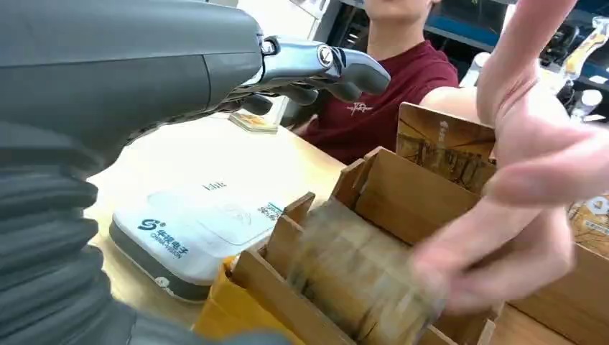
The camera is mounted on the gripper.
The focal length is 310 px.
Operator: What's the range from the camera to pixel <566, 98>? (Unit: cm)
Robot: 140 cm
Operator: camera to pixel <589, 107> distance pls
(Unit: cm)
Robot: 137 cm
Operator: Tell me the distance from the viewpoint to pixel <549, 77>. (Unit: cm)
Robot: 138 cm
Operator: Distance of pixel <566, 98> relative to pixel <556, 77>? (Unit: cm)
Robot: 12 cm
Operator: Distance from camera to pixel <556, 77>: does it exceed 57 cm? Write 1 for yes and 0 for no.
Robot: 1
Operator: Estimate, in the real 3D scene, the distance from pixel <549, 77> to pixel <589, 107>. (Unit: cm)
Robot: 22 cm
